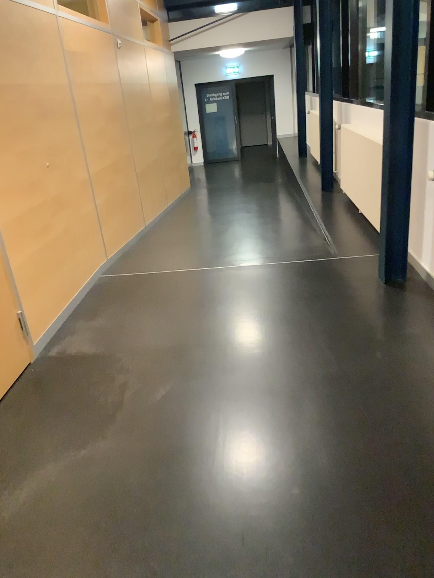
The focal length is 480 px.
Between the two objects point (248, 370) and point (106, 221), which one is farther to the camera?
point (106, 221)

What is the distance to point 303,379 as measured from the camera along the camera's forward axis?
7.99ft

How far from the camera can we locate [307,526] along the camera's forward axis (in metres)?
1.62

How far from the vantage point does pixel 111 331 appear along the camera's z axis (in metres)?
3.15

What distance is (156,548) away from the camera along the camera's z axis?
1.61m

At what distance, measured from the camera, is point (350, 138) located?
16.2 ft

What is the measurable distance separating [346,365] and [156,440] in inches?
41.1

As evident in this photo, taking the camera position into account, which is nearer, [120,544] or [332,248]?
[120,544]

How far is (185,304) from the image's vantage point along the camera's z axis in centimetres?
342

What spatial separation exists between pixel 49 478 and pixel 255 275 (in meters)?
2.26

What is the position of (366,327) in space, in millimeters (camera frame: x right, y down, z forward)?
(886, 264, 2834)

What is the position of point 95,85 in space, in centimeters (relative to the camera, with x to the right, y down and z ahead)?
(-113, -183, 447)

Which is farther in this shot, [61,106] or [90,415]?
[61,106]

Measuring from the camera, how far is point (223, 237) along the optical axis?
494 centimetres

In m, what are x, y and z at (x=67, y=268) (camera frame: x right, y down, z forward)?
(-1.08, -0.10, 3.52)

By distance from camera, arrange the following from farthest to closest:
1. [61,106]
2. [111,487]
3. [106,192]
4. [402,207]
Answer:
[106,192], [61,106], [402,207], [111,487]

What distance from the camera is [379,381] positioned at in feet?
7.66

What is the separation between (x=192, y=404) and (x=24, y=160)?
182 cm

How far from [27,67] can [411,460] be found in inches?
123

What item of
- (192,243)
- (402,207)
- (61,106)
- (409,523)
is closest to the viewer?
(409,523)

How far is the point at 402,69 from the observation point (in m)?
2.91

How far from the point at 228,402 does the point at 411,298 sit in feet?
5.01

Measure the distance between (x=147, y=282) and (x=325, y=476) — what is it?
2439 millimetres
